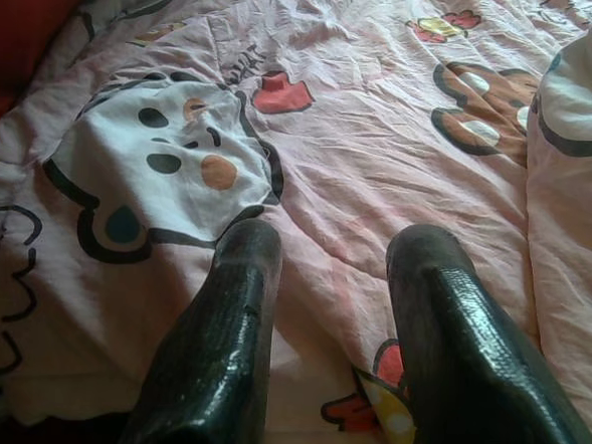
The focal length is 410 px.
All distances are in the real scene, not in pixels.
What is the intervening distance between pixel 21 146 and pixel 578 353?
0.372 meters

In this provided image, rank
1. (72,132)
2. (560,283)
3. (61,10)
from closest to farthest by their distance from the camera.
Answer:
1. (560,283)
2. (72,132)
3. (61,10)

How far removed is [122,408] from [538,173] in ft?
0.978

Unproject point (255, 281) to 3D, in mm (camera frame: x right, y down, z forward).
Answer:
(-7, 11, 72)

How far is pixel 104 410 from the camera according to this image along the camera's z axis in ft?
0.809

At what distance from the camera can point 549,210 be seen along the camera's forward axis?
0.238m

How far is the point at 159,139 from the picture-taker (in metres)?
0.268

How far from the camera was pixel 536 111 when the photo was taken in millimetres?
281

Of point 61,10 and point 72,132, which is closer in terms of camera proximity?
point 72,132

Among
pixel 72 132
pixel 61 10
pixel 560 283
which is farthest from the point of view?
pixel 61 10

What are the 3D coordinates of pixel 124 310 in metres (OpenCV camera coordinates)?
(-0.094, 0.049, 0.225)

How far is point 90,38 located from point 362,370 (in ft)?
1.359

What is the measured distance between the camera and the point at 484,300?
2.52 inches

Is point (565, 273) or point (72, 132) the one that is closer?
point (565, 273)

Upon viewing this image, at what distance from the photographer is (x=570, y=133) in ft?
0.792

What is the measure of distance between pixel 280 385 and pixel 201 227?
3.80 inches

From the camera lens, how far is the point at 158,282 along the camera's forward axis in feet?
0.727

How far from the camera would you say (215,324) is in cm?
6.2

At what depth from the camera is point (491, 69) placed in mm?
398

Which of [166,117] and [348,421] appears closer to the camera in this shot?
[348,421]

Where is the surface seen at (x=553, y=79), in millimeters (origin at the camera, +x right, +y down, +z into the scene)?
(175, -97, 272)

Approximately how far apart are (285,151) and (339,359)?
146 mm

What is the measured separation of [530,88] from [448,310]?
397 millimetres
